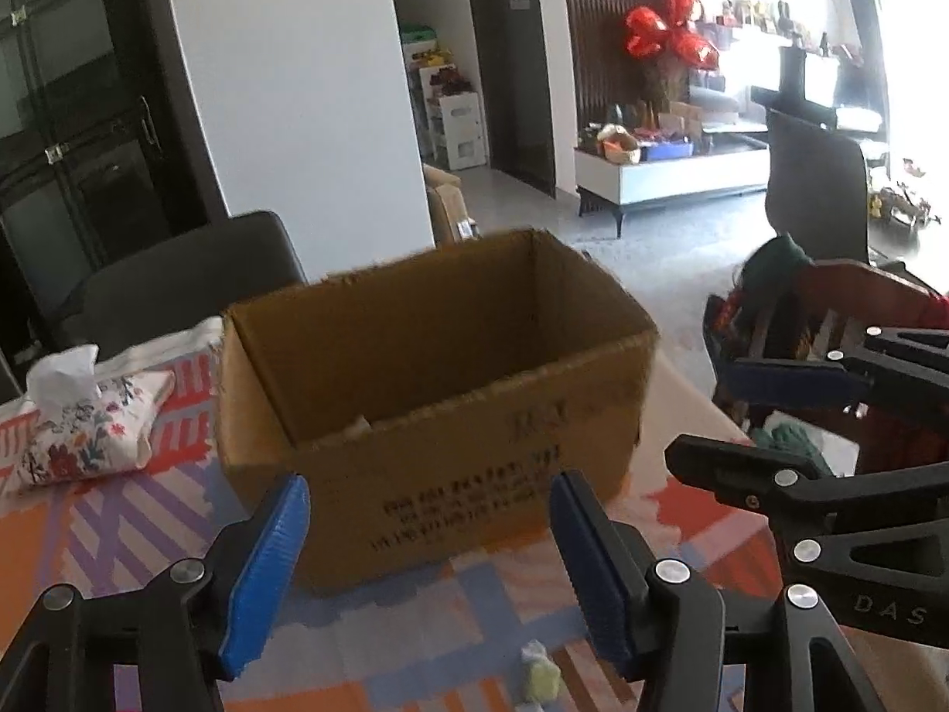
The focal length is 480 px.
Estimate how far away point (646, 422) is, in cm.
37.0
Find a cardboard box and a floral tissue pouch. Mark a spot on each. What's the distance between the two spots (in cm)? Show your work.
Cardboard box: at (428, 388), depth ≈ 39.6 cm
Floral tissue pouch: at (101, 437), depth ≈ 37.9 cm
Difference across the image ≈ 32.1 cm
Depth difference = 39.6 − 37.9 = 1.7 cm
Total distance = √(difference across the image² + depth difference²) = √(32.1² + 1.7²) = 32.1 cm
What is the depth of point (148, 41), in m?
0.95
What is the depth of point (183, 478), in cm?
39.5
